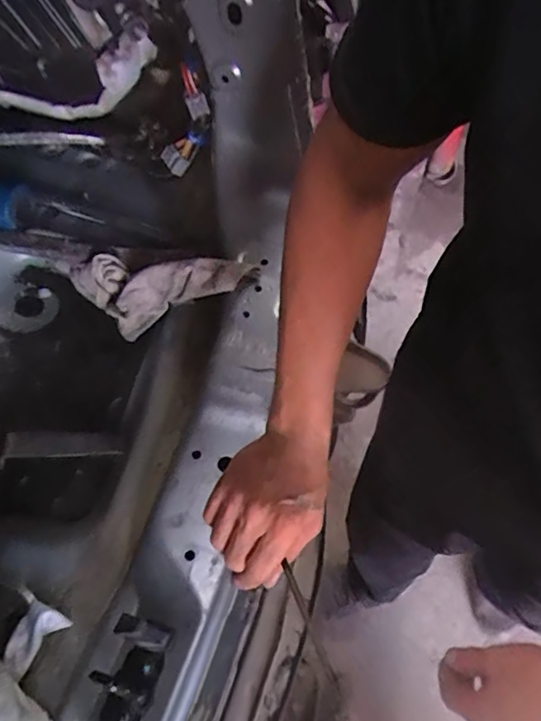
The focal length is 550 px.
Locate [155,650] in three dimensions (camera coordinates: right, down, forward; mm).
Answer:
(-92, 233, 437)

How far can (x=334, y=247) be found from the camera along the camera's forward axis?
0.438m

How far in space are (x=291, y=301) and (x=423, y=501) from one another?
26.2cm

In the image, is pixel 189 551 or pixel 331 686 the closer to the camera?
pixel 189 551

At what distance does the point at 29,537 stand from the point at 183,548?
0.161 meters

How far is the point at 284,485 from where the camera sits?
45.4cm

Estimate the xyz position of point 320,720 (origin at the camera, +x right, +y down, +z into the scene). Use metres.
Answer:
(0.097, 0.704, 1.053)

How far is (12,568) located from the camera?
48.9cm

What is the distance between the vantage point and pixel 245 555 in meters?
0.432

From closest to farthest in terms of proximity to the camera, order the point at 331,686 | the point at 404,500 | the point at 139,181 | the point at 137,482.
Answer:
the point at 137,482 < the point at 404,500 < the point at 139,181 < the point at 331,686

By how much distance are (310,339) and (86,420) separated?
0.281 meters

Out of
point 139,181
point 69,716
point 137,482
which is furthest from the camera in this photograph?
point 139,181

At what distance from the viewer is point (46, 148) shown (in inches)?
30.61

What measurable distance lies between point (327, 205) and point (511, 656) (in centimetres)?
40.0

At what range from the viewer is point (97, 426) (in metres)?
0.589

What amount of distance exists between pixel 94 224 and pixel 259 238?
0.237m

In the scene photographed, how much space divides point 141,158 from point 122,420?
0.402 meters

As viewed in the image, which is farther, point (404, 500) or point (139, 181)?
point (139, 181)

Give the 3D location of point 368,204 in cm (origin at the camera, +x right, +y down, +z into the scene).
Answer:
(7.7, -12.2, 42.8)

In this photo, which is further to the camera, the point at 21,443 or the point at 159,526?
the point at 21,443

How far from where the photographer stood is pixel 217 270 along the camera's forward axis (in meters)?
0.617

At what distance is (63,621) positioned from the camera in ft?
1.529

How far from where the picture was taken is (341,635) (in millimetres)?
1131
